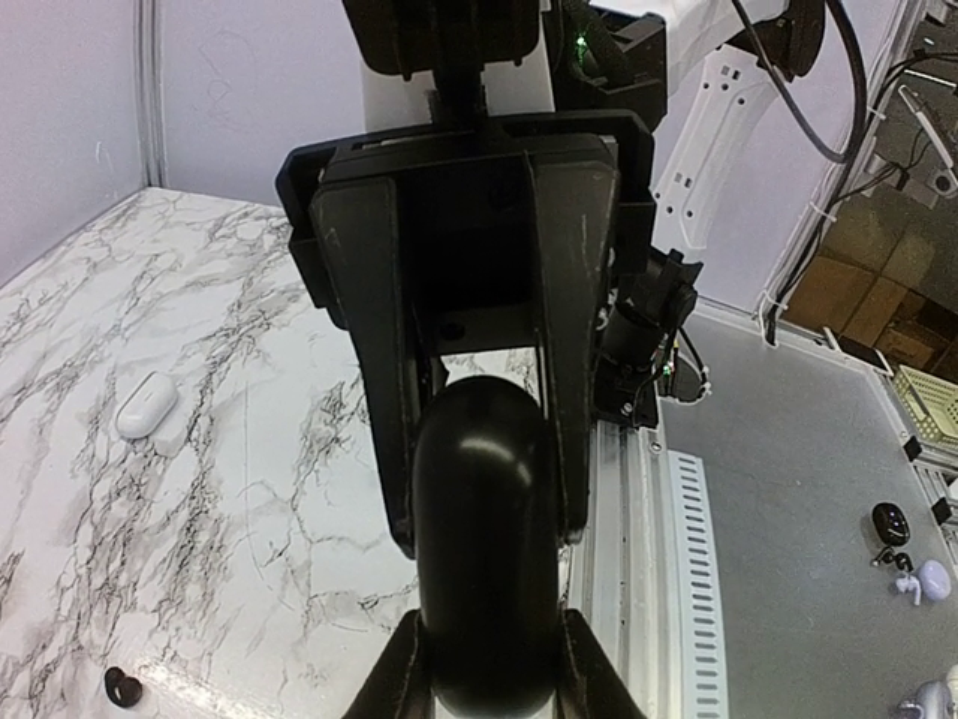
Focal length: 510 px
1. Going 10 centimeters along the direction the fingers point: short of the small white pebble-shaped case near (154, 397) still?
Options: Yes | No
Yes
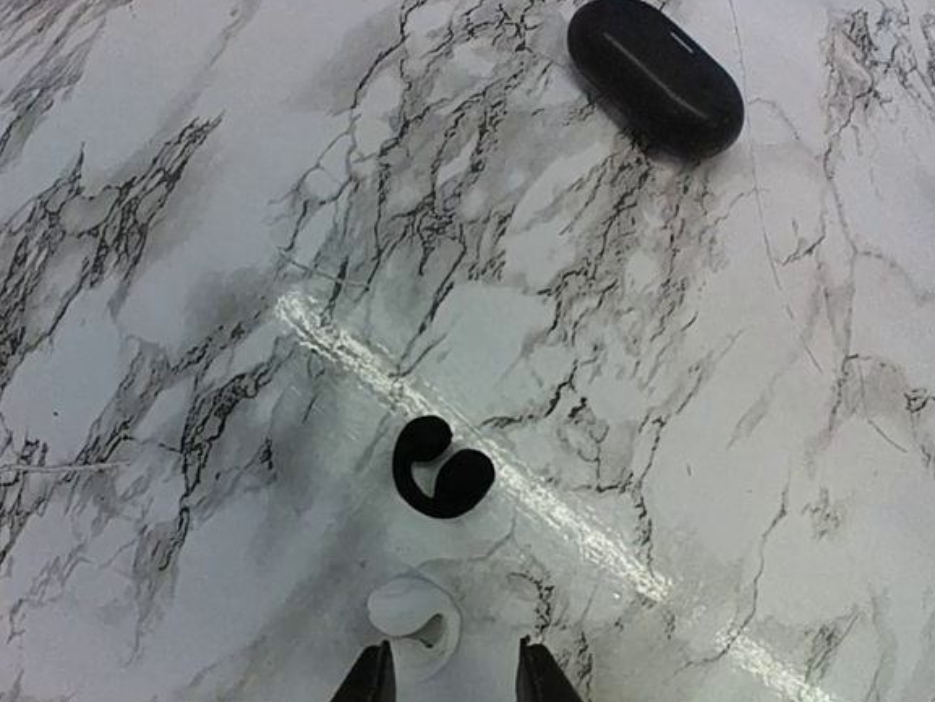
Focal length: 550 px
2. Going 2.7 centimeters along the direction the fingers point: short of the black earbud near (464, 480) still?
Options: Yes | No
Yes
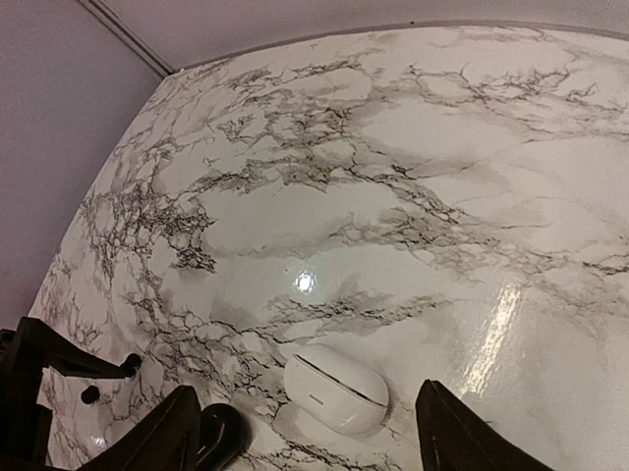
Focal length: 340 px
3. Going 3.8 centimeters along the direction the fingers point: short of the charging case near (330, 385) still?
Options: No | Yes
Yes
